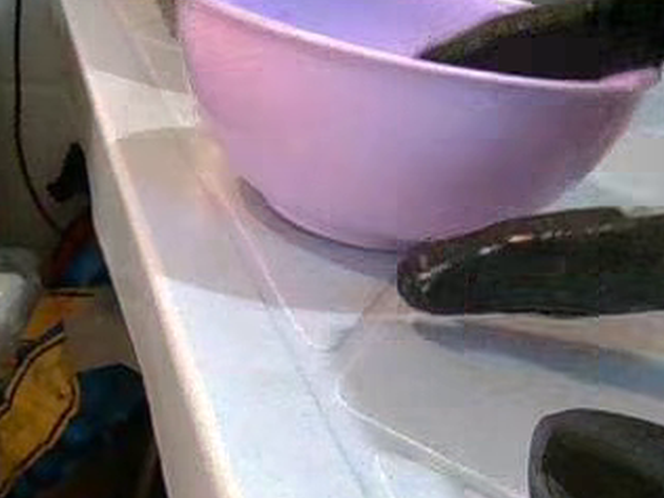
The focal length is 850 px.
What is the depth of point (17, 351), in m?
0.78
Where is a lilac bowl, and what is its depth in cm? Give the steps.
Position in the image: (379, 148)
Opposite edges: (188, 70), (604, 153)
Size in pixels = √((604 - 188)² + (153 - 70)²) = 424 px
True size ≈ 11.6 cm
Distance from the camera = focal length × true size / size in pixels = 850 × 11.6 / 424 = 23.3 cm
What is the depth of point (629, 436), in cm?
8.7
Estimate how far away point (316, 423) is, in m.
0.19
